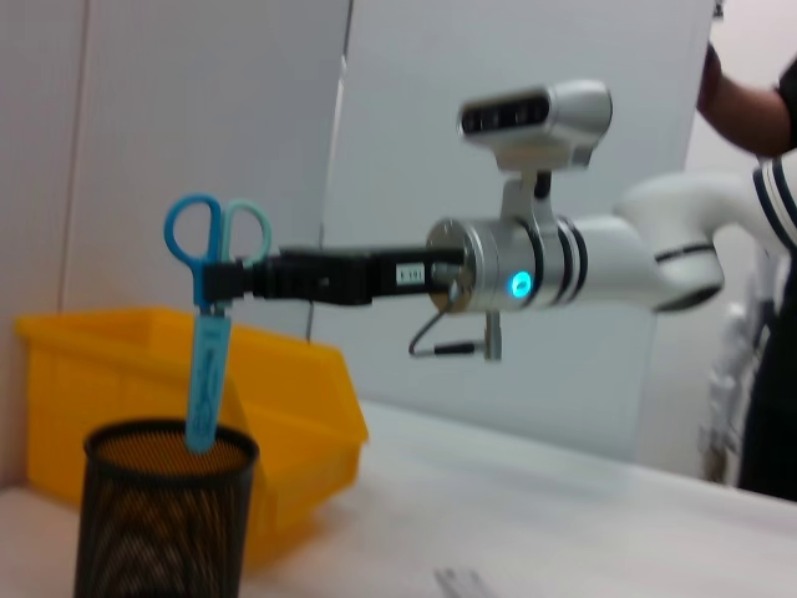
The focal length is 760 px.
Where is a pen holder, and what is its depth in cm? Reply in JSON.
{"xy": [165, 510], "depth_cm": 33.4}
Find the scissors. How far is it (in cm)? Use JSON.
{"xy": [212, 324], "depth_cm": 38.9}
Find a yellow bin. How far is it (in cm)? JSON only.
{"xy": [103, 368], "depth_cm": 49.7}
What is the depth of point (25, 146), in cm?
51.1
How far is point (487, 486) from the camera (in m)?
0.674
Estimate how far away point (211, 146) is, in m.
0.695
